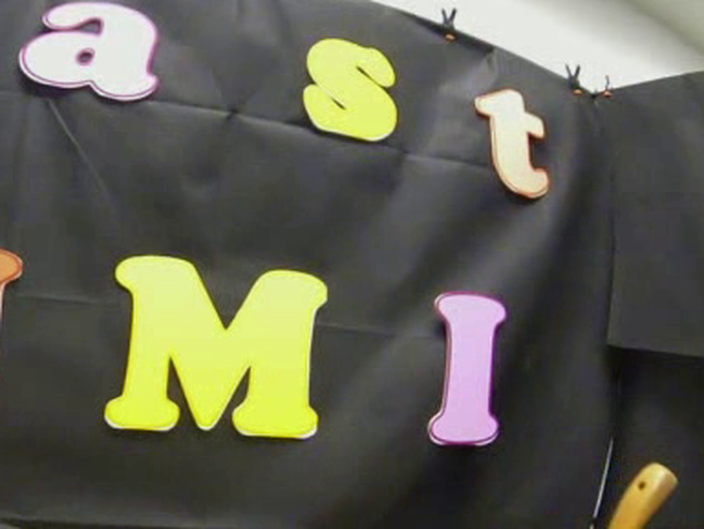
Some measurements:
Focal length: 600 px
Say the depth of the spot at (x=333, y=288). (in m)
0.941 metres
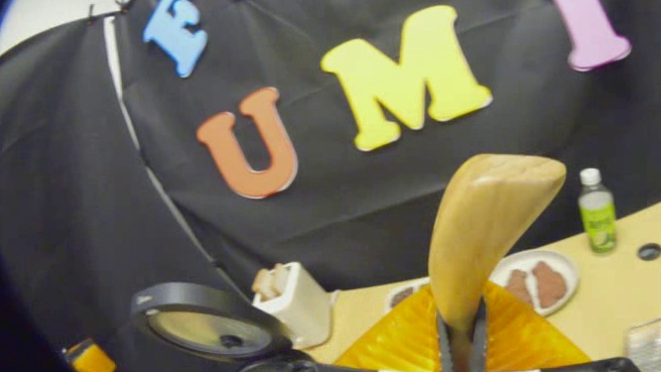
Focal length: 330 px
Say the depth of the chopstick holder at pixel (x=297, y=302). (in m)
0.677 metres
